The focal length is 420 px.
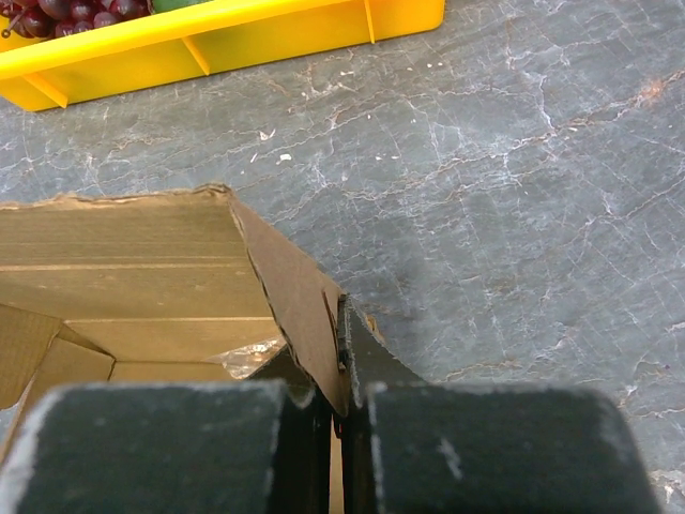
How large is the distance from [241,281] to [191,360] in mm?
121

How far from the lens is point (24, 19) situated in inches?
12.90

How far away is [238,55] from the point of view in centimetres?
30.0

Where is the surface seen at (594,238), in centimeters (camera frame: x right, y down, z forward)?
(14.2, -1.1, 23.3)

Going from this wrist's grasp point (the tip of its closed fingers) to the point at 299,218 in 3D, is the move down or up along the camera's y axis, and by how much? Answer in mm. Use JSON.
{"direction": "up", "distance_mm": 43}

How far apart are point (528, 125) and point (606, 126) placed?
44 millimetres

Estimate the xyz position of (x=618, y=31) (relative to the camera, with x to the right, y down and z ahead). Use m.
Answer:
(0.178, -0.145, 0.266)

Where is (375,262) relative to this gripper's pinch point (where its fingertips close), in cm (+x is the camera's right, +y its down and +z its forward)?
(2.3, -1.5, 10.4)

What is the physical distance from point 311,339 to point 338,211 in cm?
18.2

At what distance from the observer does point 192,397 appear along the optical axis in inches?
1.33

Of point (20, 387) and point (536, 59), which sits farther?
point (536, 59)

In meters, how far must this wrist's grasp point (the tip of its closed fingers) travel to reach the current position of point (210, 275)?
0.047

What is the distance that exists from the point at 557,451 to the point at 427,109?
273 mm

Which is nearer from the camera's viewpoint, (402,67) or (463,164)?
(463,164)

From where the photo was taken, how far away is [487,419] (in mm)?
32

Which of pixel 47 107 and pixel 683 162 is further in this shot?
pixel 47 107

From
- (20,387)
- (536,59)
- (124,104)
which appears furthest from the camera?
(124,104)

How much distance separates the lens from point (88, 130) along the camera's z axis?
332 mm

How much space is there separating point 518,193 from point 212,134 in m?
0.215

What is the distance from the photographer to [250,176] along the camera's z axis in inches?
11.38

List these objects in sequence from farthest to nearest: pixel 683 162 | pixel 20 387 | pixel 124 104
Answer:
1. pixel 124 104
2. pixel 683 162
3. pixel 20 387

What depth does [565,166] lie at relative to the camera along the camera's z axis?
24.7 cm

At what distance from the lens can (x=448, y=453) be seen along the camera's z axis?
3.1cm

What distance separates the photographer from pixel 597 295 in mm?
224

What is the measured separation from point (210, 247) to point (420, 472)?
11.2 cm

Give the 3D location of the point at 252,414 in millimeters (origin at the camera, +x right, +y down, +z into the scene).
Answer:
(-7, 12, 33)

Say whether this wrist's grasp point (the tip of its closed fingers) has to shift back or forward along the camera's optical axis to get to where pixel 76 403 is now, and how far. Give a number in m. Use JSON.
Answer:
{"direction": "back", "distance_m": 0.116}
